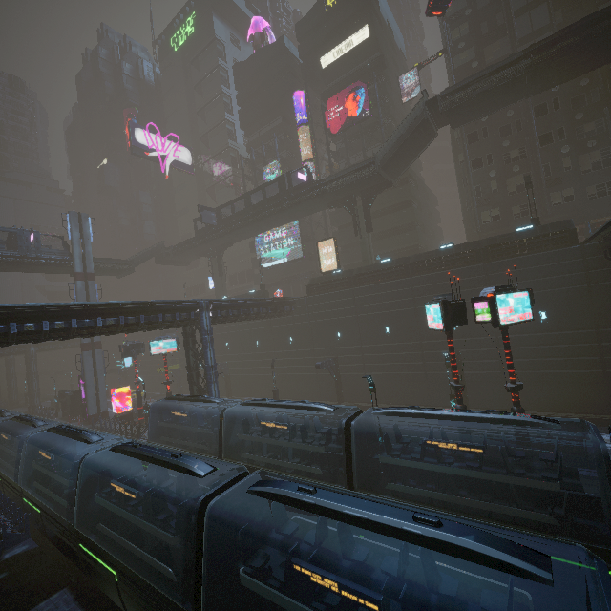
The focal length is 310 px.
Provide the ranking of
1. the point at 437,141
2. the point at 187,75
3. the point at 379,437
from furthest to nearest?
the point at 437,141 → the point at 187,75 → the point at 379,437

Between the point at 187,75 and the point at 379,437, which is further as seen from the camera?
the point at 187,75

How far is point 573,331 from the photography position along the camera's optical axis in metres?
21.9

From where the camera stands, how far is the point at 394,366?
29.5 metres

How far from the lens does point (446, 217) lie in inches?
3044

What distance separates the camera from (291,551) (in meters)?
6.73

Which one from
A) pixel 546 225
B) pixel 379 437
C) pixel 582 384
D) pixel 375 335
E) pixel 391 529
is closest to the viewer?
pixel 391 529

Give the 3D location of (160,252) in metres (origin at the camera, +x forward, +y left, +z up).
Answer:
(50.16, 23.75, 8.70)

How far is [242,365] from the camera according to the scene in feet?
137

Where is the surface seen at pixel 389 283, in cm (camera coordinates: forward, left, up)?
(2950, -816, 217)

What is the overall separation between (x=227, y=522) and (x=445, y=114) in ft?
112

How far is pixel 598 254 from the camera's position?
21.1 metres

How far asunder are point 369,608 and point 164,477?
389 inches

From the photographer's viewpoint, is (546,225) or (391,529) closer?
(391,529)

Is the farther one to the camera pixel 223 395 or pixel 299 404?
pixel 223 395

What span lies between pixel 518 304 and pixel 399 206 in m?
29.8

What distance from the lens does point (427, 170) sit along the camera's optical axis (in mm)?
79312

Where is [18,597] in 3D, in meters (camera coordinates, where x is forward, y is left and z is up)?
(12.02, 11.28, -11.47)

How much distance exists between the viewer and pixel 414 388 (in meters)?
28.7

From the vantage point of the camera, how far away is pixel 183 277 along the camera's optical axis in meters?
79.4

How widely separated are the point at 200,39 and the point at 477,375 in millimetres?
85770

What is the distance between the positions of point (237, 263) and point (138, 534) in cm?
5551

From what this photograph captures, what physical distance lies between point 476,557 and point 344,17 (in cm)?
5842
